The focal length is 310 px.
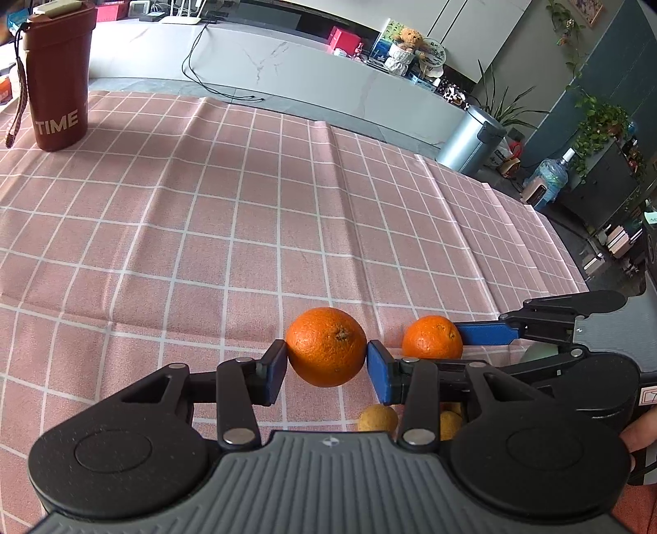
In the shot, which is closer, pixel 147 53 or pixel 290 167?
pixel 290 167

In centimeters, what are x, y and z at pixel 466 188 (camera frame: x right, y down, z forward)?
(23.2, -14.7, 47.2)

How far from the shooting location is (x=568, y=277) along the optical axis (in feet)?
1.538

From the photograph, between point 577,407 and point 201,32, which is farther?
point 201,32

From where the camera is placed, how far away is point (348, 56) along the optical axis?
4.106 feet

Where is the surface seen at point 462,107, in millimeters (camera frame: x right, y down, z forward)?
(790, -998, 1512)

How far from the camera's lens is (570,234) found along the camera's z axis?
2110 millimetres

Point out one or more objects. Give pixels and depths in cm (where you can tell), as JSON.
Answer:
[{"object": "dark red tumbler marked TIME", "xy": [58, 78]}, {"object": "table", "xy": [205, 206], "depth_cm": 23.8}]

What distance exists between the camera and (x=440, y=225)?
0.360 m

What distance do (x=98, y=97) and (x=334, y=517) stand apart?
48.9cm

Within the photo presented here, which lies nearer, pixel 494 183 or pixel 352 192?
pixel 352 192

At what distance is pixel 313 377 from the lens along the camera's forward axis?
137 mm

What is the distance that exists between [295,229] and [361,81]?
1432 millimetres

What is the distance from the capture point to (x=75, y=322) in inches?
5.59

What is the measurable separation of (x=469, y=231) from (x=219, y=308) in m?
0.336

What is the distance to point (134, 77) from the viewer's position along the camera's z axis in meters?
1.037

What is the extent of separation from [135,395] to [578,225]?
3653mm

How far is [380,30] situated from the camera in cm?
127.5
